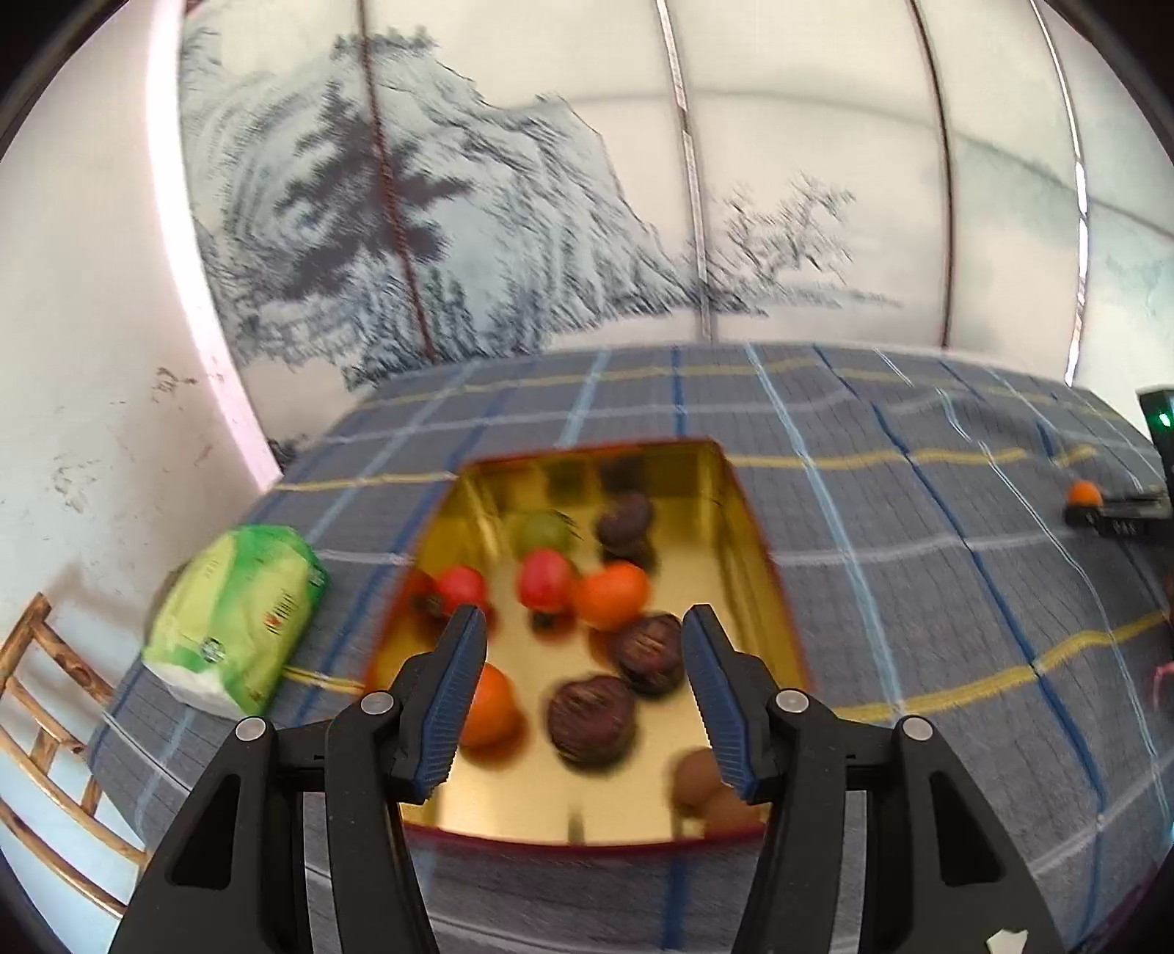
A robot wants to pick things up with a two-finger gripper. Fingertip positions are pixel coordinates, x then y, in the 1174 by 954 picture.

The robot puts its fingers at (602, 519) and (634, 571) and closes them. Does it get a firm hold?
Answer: Yes

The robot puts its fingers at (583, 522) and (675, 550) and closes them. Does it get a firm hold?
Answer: Yes

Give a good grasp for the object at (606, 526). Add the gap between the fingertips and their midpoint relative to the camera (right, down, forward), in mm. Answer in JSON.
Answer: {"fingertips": [[569, 534], [685, 543]], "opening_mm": 75, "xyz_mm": [26, 25, 283]}

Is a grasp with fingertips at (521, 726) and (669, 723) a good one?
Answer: Yes

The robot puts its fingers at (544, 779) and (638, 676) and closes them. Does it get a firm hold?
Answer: No

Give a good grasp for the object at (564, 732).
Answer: [[525, 744], [661, 707]]

